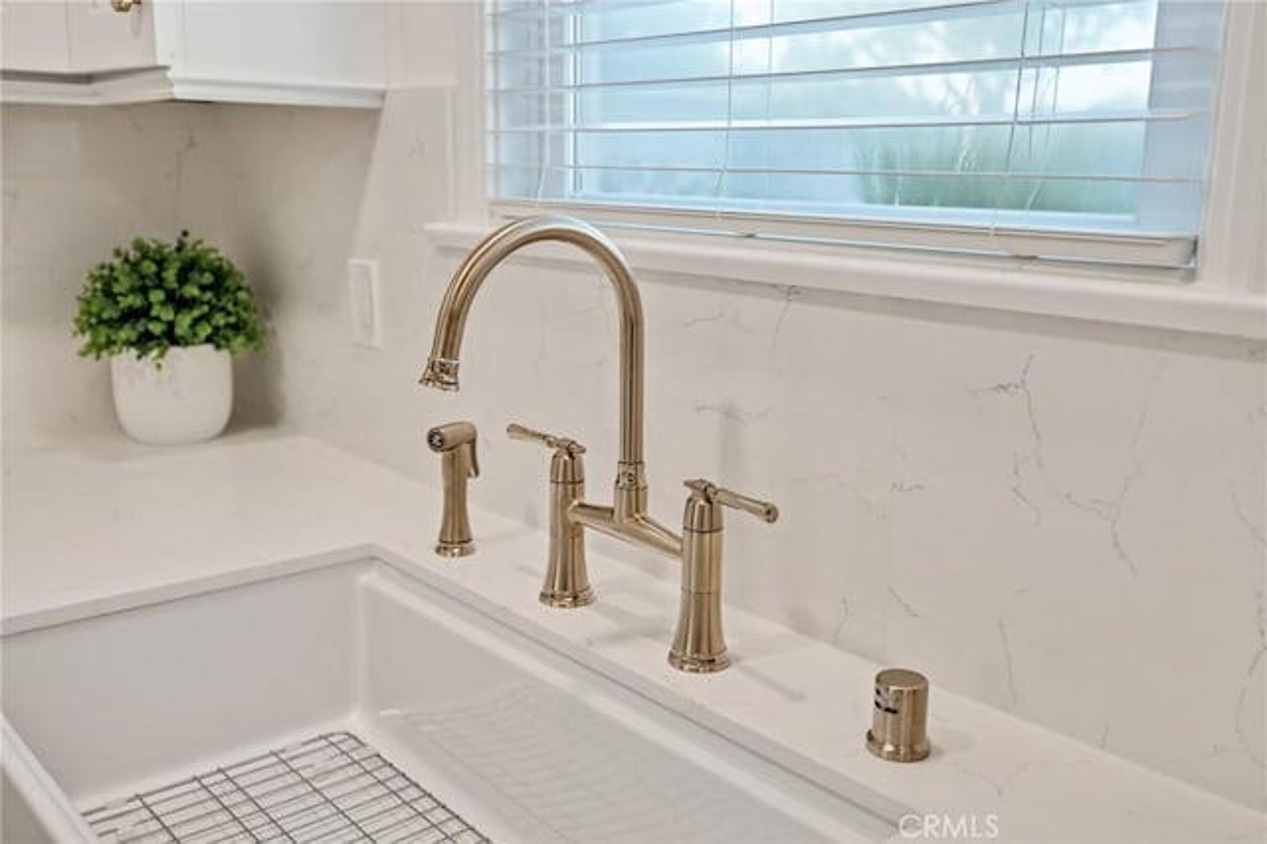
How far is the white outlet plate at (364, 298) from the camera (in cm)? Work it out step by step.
Edge pixels: (363, 258), (365, 346)
Real span ≈ 12.2 cm
Span in the image = sqrt((365 - 363)^2 + (346 - 258)^2) = 88 px
Focal length ≈ 1240 px
Depth = focal length * real span / span in the image = 1240 * 12.2 / 88 = 171.9 cm
